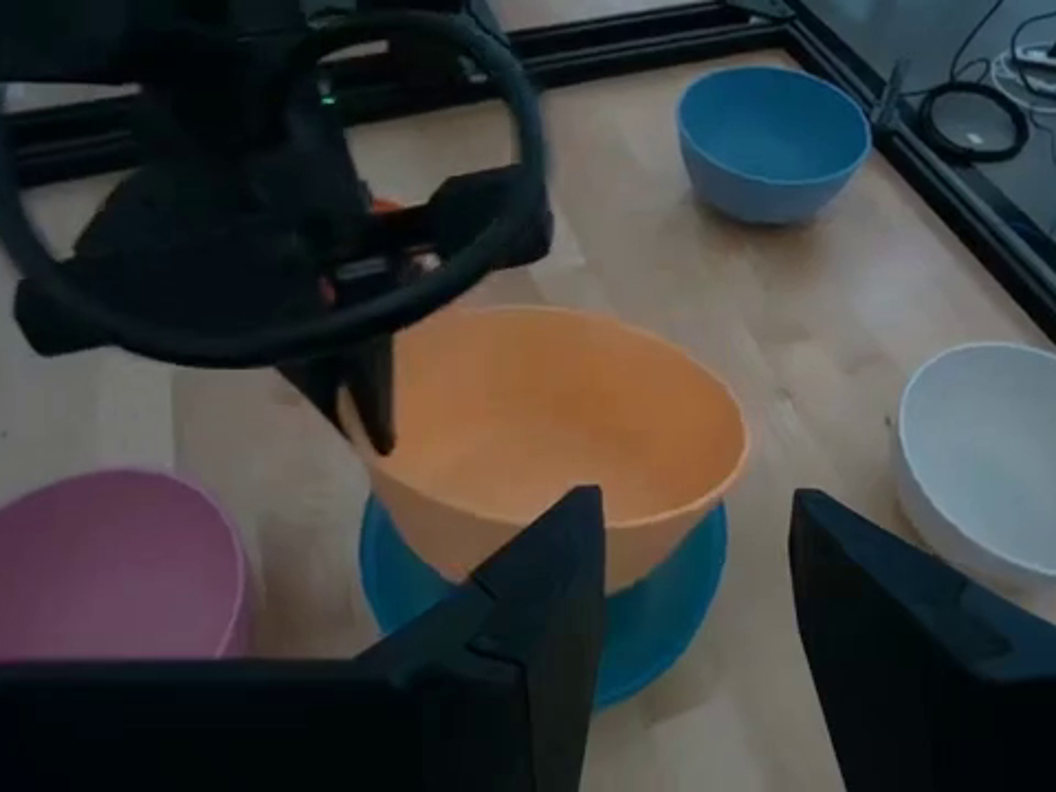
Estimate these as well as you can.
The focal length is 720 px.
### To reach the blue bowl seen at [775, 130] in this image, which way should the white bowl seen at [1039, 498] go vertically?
up

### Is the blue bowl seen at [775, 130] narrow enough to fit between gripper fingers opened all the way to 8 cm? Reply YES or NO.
NO

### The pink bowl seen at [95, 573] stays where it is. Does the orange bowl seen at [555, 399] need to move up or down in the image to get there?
down

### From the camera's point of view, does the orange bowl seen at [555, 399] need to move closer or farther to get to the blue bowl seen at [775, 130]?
farther

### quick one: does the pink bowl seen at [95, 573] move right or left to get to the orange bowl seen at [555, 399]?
right

